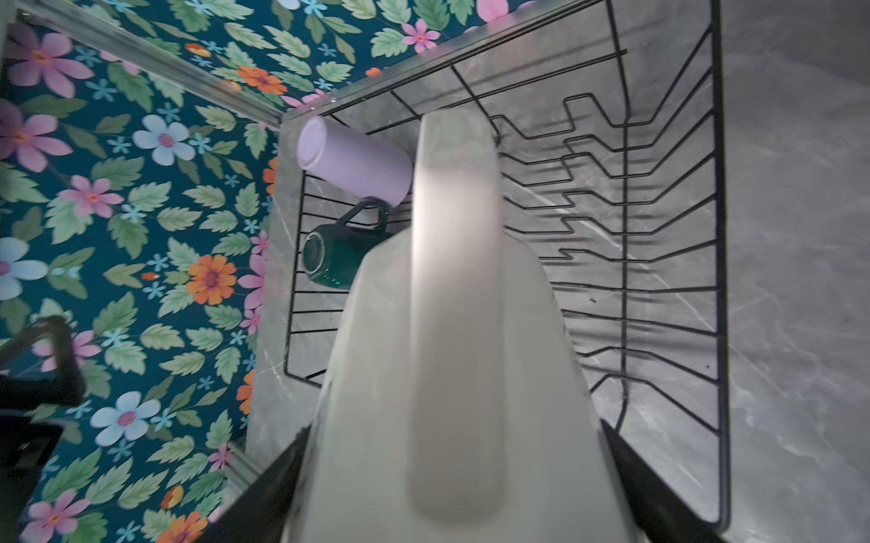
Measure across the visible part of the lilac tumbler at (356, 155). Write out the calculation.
Real span ≈ 6.9 cm
Endpoints: (343, 189), (365, 135)
Span in pixels = √((365 − 343)² + (189 − 135)²) = 58 px
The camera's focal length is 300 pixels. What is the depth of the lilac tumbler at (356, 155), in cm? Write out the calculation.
Distance = focal length × real span / span in pixels = 300 × 6.9 / 58 = 35.7 cm
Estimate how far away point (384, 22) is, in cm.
46.0
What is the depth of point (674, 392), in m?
0.273
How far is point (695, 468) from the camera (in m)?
0.260
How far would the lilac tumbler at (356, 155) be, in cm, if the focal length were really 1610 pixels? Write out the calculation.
Distance = focal length × real span / span in pixels = 1610 × 6.9 / 58 = 191.5 cm
